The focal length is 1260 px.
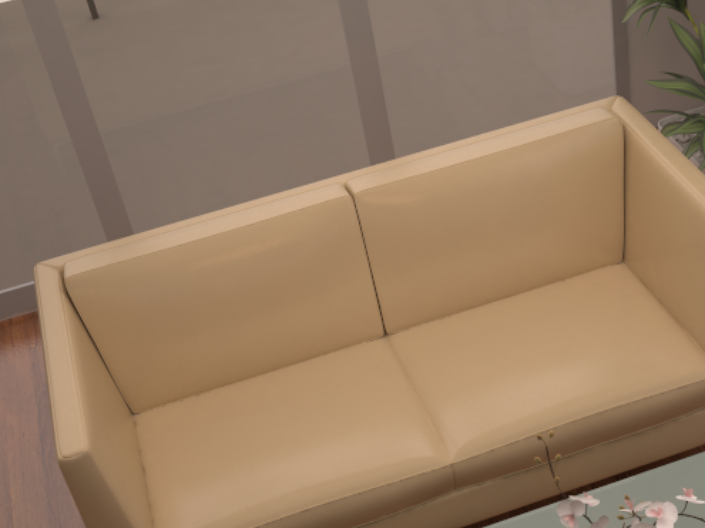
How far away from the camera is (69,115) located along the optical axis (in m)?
4.39

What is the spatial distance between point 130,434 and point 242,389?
342 mm

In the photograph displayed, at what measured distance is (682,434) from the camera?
3328 millimetres

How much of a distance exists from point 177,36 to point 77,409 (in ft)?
5.86

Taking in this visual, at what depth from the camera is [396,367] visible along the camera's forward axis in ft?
11.5

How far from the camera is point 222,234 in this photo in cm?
340

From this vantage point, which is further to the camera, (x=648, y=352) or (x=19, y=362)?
(x=19, y=362)

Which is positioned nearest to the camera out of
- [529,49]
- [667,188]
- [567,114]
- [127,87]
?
[667,188]

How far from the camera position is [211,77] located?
14.7 feet

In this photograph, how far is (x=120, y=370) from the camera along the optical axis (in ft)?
11.4

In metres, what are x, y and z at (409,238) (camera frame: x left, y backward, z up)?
(-0.16, -3.51, 0.07)

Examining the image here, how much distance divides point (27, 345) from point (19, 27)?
114 cm

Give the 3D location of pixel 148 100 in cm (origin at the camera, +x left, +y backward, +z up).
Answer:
(70, -445, 57)

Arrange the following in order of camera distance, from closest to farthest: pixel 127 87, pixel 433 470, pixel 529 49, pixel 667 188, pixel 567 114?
pixel 433 470 < pixel 667 188 < pixel 567 114 < pixel 127 87 < pixel 529 49

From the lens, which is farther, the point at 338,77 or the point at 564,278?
the point at 338,77

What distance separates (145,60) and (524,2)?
139 centimetres

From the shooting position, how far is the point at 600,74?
487 cm

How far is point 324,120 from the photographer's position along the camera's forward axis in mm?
4664

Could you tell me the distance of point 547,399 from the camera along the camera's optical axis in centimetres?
324

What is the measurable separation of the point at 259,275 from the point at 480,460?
31.1 inches

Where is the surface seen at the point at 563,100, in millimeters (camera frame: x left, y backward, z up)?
(-822, -4891, 637)

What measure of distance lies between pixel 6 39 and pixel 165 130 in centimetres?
62

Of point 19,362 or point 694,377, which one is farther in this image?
point 19,362
